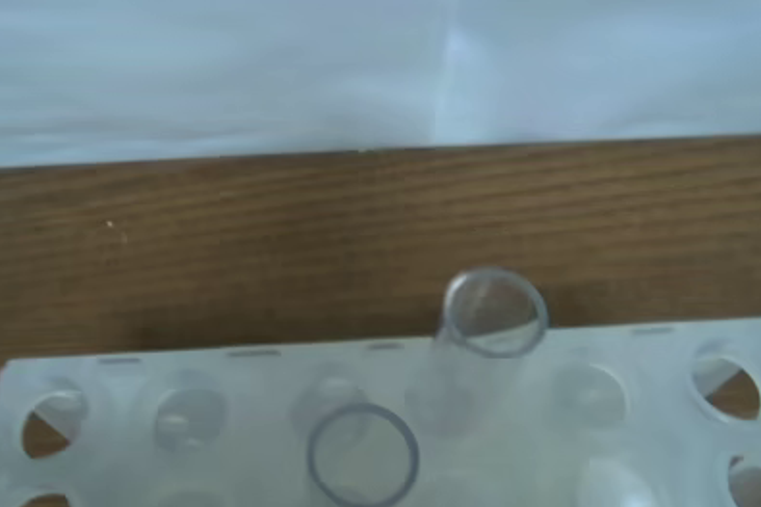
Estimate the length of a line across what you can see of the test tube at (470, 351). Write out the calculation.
Real span ≈ 1.9 cm
Opposite edges: (436, 339), (517, 369)
Span in pixels = √((517 - 436)² + (369 - 339)²) = 86 px
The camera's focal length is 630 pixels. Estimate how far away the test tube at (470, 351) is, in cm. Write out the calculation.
Depth = focal length × real span / span in pixels = 630 × 1.9 / 86 = 13.9 cm
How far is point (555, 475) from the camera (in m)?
0.132
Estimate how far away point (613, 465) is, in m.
0.131
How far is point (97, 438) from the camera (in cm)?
13.7
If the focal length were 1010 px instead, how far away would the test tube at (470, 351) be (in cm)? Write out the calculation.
Depth = focal length × real span / span in pixels = 1010 × 1.9 / 86 = 22.3 cm
